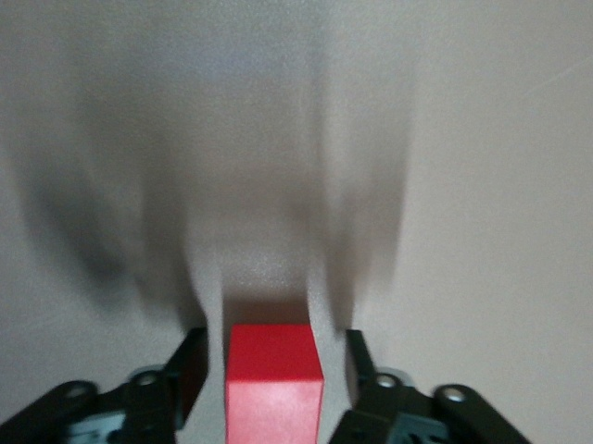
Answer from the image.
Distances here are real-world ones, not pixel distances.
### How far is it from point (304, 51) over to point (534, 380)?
Just about 189 mm.

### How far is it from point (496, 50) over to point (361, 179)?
Just about 67 mm.

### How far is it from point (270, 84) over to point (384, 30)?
Just about 44 mm.

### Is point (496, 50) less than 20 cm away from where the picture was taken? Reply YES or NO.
YES.

